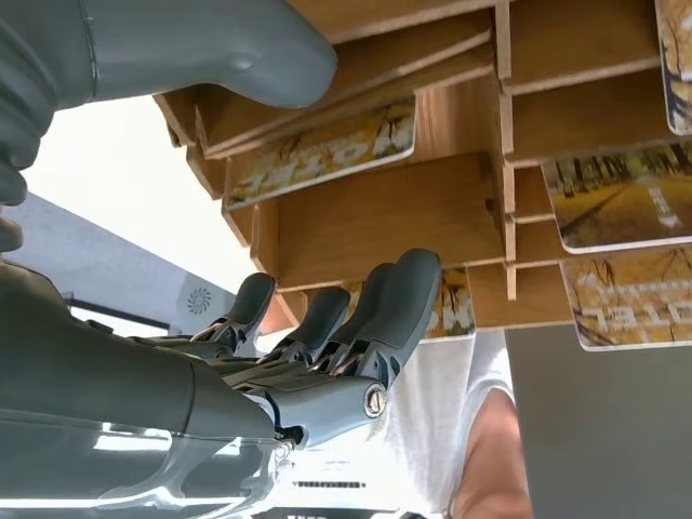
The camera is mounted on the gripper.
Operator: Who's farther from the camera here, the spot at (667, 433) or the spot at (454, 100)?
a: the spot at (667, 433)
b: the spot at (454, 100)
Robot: a
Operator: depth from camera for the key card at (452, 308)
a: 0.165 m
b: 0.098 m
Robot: a
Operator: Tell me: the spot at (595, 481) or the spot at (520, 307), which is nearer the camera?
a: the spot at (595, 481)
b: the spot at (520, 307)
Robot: b
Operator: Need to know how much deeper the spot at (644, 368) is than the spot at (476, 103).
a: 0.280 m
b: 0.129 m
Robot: b
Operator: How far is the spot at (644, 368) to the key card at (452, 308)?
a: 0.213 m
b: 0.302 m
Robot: a
